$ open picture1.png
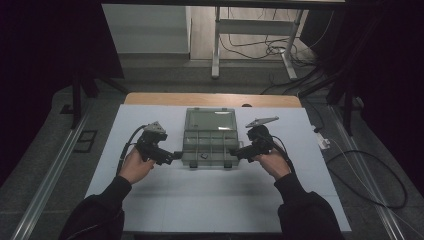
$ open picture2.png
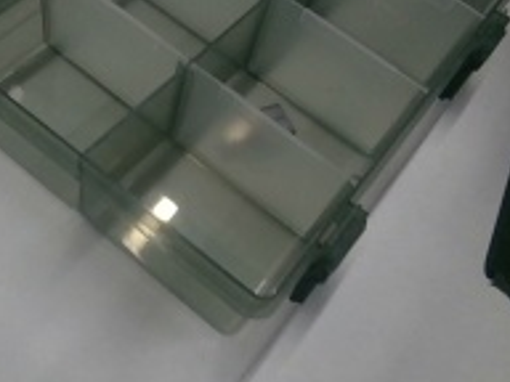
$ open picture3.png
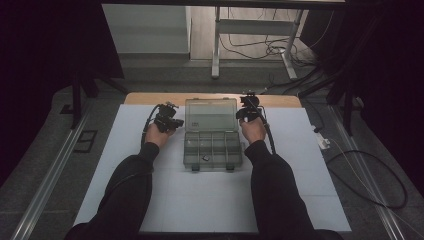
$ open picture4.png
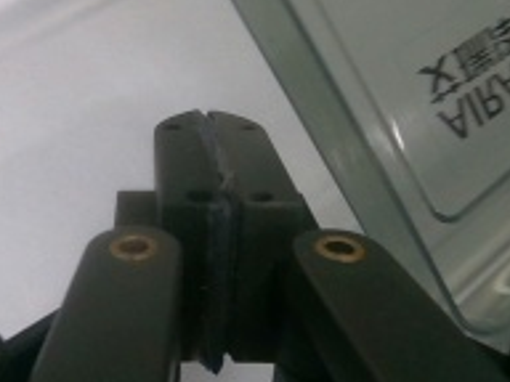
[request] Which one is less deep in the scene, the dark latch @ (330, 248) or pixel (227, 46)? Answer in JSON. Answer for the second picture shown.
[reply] {"answer": "dark latch @ (330, 248)"}
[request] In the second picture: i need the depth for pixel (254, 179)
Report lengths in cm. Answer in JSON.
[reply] {"answer_cm": 19.9}
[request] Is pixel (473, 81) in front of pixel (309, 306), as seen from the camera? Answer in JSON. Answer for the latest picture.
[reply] {"answer": false}
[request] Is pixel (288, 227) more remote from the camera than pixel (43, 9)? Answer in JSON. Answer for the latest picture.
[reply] {"answer": false}
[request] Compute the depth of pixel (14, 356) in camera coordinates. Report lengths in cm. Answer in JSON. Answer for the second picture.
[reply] {"answer_cm": 16.1}
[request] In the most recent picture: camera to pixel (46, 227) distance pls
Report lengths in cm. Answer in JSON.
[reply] {"answer_cm": 11.7}
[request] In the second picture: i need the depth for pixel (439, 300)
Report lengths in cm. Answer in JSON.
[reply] {"answer_cm": 21.2}
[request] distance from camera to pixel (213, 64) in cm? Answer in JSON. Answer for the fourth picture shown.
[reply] {"answer_cm": 14.2}
